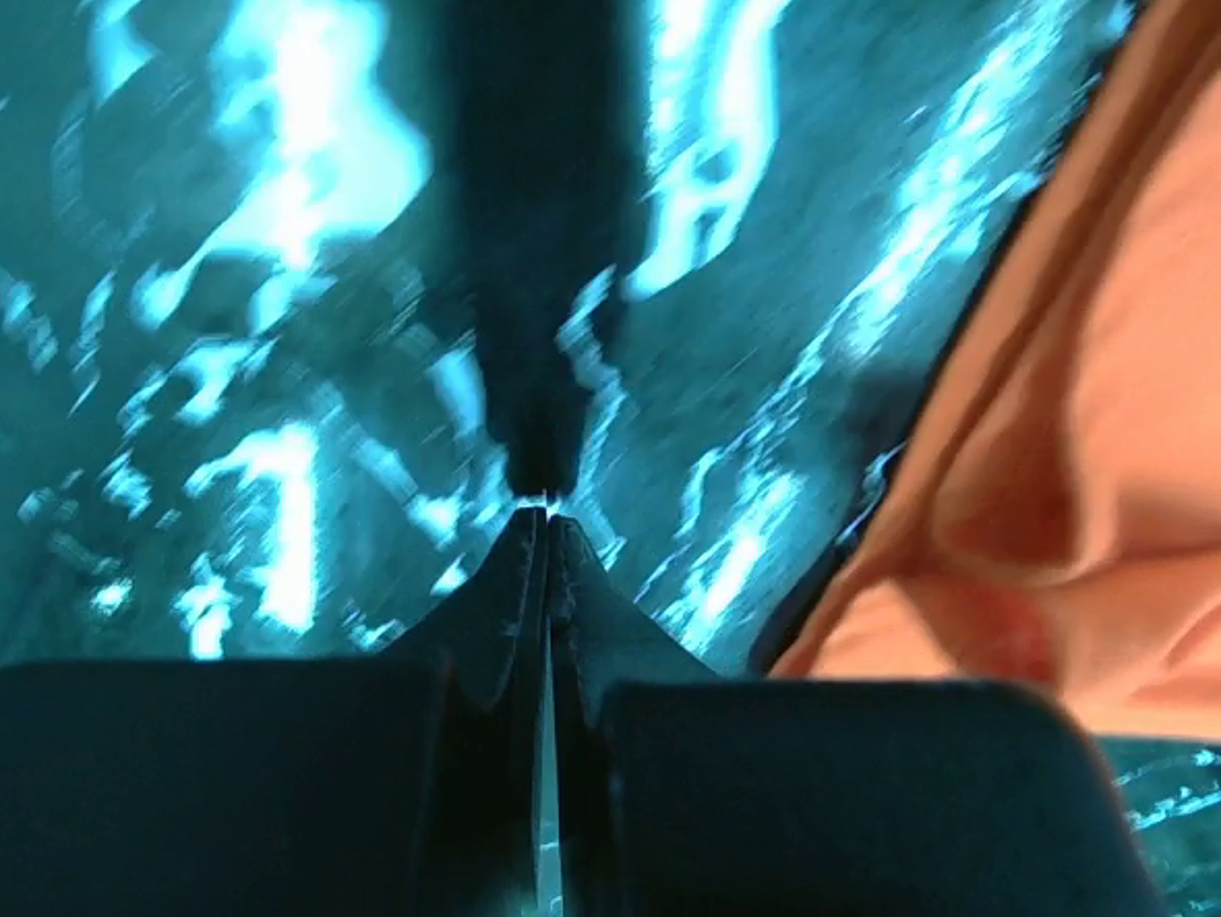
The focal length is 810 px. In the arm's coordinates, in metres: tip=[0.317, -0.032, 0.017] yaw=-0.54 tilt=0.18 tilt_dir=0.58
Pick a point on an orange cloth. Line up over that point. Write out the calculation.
Orange cloth: at (1039, 549)
Spot straight below the gripper: (549, 505)
Offset right in the image ≈ 0.080 m
Offset up in the image ≈ 0.011 m (as if seen from straight overhead; perspective puts the point's pixel below the landing spot)
Image right, in the arm's axes = (cos(yaw), sin(yaw)) = (cos(-0.54), sin(-0.54)) = (0.858, -0.514)
Image up, in the arm's axes = (-sin(yaw), cos(yaw)) = (0.514, 0.858)
Move = offset right × image right + offset up × image up = 0.080 × (0.858, -0.514) + 0.011 × (0.514, 0.858) = (0.074, -0.032) m
Goal = tip + move = (0.317, -0.032) + (0.074, -0.032) = (0.391, -0.064) m
Length of the move = √(0.074² + (-0.032)²) = 0.081 m
Lined up to begin with (within 0.02 m)? 0.081 ≥ 0.02, so no
